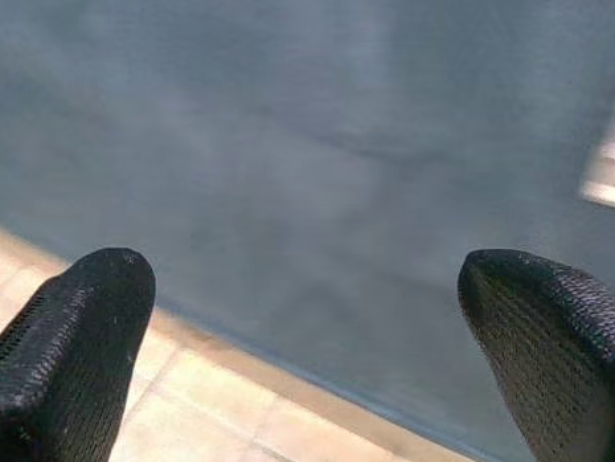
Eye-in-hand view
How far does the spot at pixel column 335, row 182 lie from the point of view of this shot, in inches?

Estimated at 18.1 inches.

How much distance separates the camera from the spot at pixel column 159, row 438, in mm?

Roughly 791 millimeters from the viewpoint.

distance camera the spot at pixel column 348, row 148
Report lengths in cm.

Estimated at 42.4 centimeters.

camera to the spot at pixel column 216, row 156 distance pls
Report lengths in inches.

Around 20.0 inches.

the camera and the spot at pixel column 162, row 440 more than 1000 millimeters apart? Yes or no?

no

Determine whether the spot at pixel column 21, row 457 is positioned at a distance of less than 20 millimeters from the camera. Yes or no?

no

